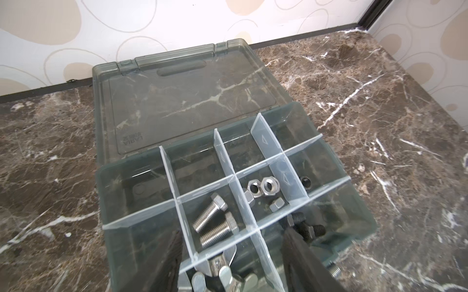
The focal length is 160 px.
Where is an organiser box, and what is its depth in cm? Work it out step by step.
Location: (362, 215)
Opposite edges: (97, 170), (342, 164)
Apparent size = sqrt((342 - 97)**2 + (170 - 164)**2) = 245 px
True size ~ 31.9 cm
Depth = focal length * true size / apparent size = 160 * 31.9 / 245 = 20.8 cm
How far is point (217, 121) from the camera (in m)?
0.29
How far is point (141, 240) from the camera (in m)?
0.21
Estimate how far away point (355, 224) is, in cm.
23.3
